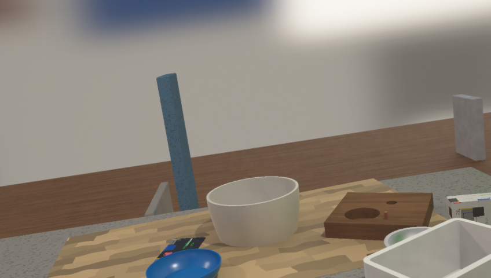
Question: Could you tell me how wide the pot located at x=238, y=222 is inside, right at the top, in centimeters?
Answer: 13.2

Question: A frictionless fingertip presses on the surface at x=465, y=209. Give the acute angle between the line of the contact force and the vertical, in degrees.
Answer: 90

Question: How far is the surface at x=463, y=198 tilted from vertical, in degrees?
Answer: 88

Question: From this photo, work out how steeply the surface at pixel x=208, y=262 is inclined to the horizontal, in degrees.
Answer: 47

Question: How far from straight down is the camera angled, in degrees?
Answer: 80

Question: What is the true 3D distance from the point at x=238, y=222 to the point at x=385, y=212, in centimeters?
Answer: 19.9

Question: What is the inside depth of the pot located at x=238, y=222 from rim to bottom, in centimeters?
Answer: 6.2

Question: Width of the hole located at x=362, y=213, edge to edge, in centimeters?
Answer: 4.9

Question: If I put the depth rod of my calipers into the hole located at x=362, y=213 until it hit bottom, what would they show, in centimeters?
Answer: 1.6

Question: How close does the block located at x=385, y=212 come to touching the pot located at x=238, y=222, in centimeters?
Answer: 4.6

